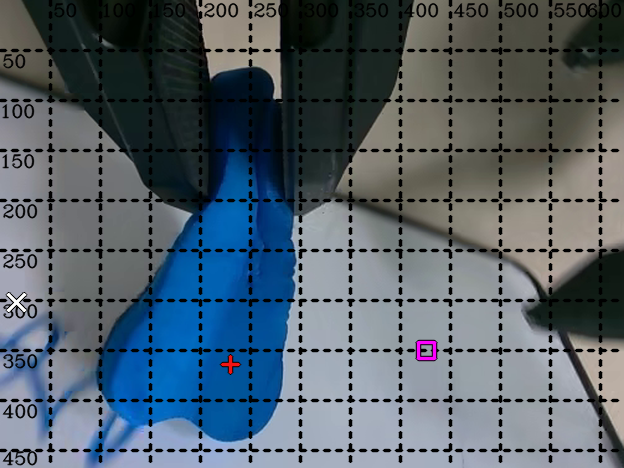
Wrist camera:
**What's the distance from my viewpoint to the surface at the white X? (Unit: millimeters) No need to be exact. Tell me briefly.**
Estimated at 103 mm.

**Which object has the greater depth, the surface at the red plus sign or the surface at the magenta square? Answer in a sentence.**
The more distant is the surface at the magenta square.

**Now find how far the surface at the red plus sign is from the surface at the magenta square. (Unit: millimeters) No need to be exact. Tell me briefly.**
Approximately 76 mm.

